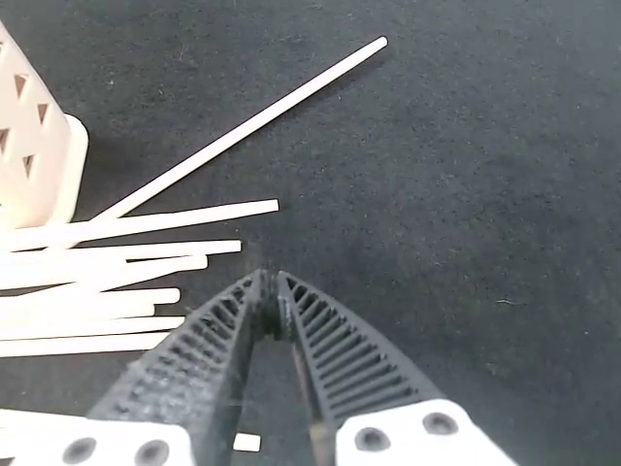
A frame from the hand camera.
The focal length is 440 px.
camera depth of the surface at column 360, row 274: 0.177 metres
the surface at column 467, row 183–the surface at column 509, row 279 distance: 0.045 metres
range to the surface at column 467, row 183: 0.192 metres
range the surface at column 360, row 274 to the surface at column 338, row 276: 0.009 metres
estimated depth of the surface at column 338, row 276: 0.177 metres
